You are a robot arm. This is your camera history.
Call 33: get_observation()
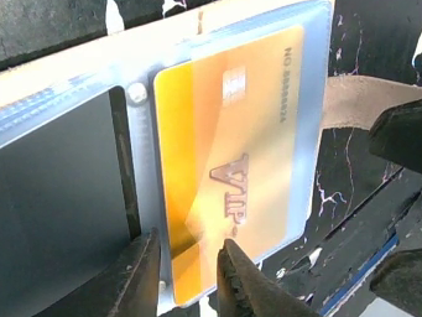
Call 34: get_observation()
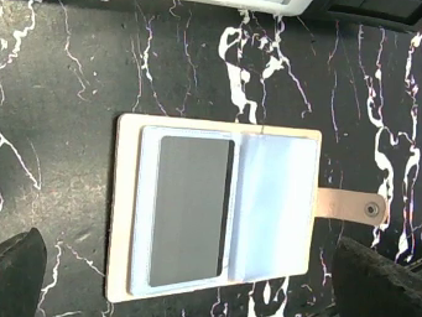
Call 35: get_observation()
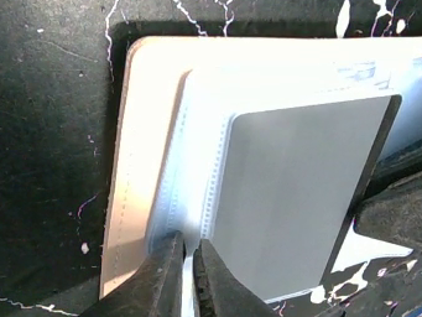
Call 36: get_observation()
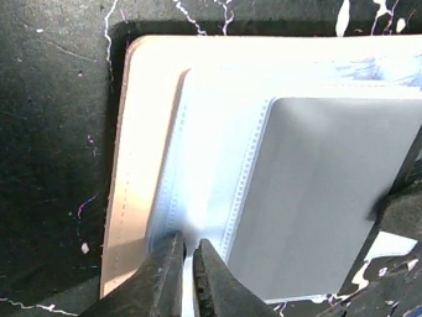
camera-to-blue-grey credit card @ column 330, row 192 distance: 16 cm
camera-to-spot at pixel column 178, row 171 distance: 13 cm
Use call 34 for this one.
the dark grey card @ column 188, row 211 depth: 28 cm
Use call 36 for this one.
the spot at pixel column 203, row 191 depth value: 14 cm
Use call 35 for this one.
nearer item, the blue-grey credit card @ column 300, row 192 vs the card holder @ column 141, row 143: the card holder
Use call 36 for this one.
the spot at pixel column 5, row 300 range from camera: 13 cm
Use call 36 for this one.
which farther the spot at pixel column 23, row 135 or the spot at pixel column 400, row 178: the spot at pixel column 400, row 178
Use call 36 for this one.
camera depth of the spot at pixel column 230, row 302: 9 cm
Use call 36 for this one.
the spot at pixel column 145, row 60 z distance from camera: 11 cm
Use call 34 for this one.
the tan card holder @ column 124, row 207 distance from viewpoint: 26 cm
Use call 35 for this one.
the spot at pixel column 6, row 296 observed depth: 13 cm
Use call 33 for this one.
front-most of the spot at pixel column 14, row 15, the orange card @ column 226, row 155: the spot at pixel column 14, row 15
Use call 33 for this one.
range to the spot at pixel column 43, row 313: 8 cm
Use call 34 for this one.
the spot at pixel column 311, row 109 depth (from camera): 34 cm
